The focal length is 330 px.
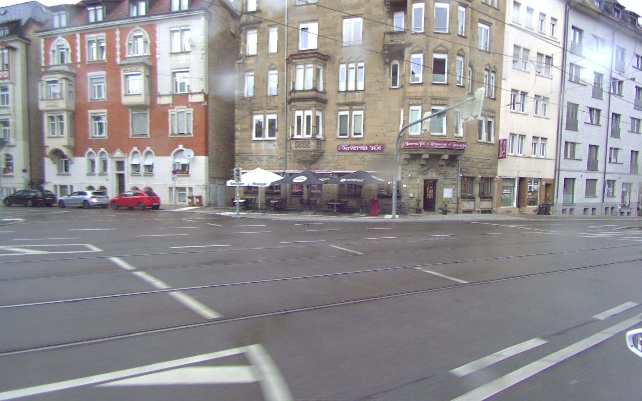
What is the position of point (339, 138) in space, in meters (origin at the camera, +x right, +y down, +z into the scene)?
(1.29, -4.84, 25.74)

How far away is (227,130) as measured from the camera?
32.6 metres

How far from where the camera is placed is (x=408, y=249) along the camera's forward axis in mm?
8857

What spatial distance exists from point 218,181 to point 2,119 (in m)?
25.8

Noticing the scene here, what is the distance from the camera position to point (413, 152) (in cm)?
2421

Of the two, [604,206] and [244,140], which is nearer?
[244,140]

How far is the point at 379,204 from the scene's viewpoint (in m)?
23.7

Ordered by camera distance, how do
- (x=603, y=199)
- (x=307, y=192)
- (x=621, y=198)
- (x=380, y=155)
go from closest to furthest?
(x=380, y=155), (x=307, y=192), (x=603, y=199), (x=621, y=198)

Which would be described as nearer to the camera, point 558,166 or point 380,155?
point 380,155

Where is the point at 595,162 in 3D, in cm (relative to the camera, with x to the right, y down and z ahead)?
(2872, -413, 3481)

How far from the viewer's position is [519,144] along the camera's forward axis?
29433mm

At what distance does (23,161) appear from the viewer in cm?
3489

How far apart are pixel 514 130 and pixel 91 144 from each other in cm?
3933

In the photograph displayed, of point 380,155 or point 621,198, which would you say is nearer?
point 380,155

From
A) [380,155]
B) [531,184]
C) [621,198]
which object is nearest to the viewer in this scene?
[380,155]

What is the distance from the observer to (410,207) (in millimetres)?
24666

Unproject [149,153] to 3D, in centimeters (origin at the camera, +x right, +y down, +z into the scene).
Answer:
(-1620, -440, 3075)

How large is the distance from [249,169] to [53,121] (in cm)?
2380

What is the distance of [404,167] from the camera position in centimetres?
2460

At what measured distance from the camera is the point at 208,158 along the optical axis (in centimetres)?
2971

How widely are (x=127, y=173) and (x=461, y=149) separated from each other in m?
29.6

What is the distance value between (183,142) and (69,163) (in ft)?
45.6

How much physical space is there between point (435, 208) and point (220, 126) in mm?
20787
